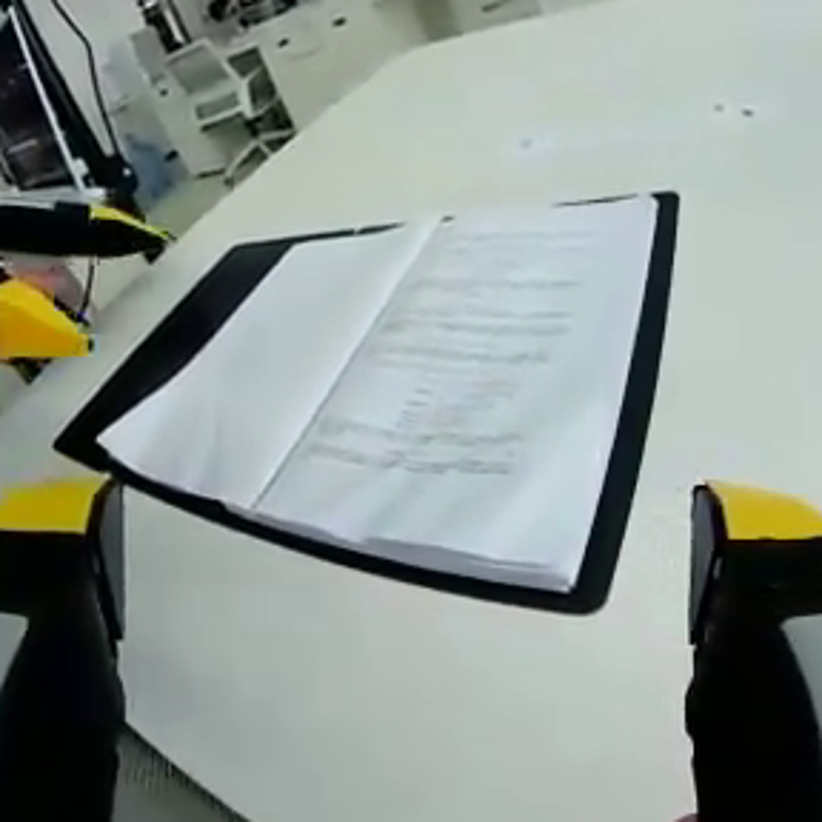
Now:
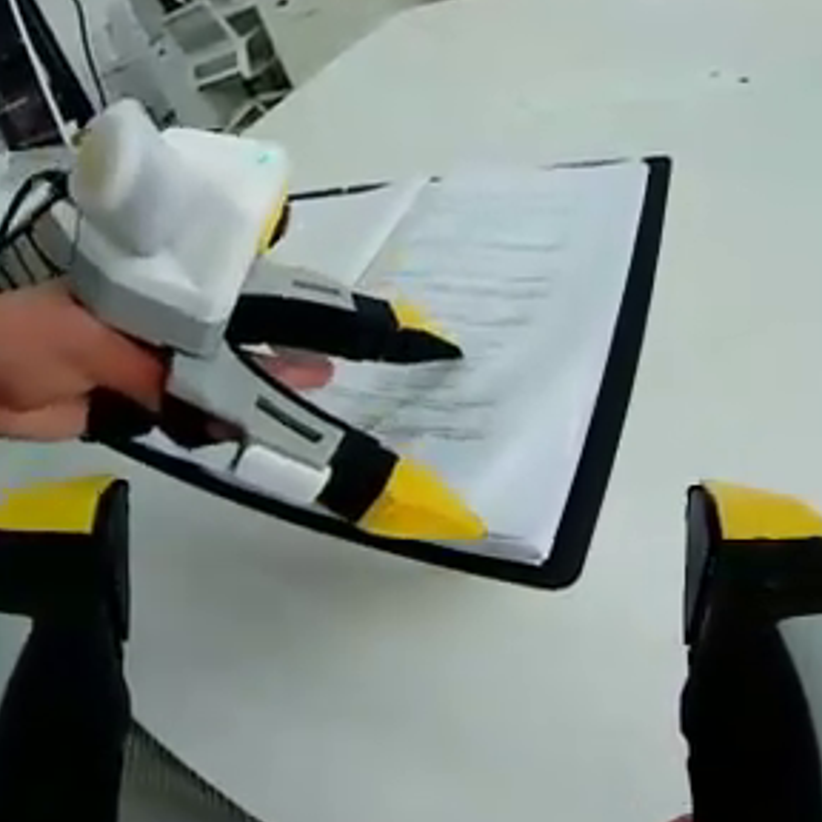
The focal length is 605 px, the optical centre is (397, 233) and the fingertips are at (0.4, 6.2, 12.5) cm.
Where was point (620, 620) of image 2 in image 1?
[636, 636]
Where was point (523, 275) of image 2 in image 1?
[539, 312]
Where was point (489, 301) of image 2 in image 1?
[507, 338]
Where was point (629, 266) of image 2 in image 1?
[642, 301]
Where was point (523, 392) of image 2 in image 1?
[544, 426]
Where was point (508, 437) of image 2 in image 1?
[532, 470]
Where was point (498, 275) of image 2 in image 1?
[514, 312]
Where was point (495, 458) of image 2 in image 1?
[518, 490]
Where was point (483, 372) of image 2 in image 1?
[504, 407]
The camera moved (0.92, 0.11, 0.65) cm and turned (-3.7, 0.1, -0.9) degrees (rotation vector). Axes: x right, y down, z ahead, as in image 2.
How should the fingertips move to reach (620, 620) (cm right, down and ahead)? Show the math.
In image 1: (636, 636)
Lens distortion: too large to triangulate
Depth by eye ≈ 18.1 cm
Right of the camera ≈ 8.3 cm
Down from the camera ≈ 14.5 cm
Offset = (right, down, depth) - fingertips = (8.3, 14.5, 18.1) - (0.4, 6.2, 12.5) = (7.9, 8.3, 5.6) cm
Is that point where the fingertips would close? no
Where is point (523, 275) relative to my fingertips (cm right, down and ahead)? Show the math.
In image 1: (539, 312)
Lens distortion: small
Without the rotation = (539, 312) rotated by (3.7, -0.1, 0.9) degrees = (536, 275)
Shift in x = 536 - 523 = 13 px
Pixels from centre = 536 - 397 = 139 px
Depth = (focal length · move right - pixels from centre · move ahead) / shift = (605 · 0.92 - 139 · 0.65) / 13 = (556.6 - 90.35) / 13 = 466.25 / 13 = 35.9 cm
Right of the camera ≈ 7.6 cm
Down from the camera ≈ 2.6 cm
Offset = (right, down, depth) - fingertips = (7.6, 2.6, 35.9) - (0.4, 6.2, 12.5) = (7.2, -3.6, 23.4) cm
Is that point where the fingertips would close? no
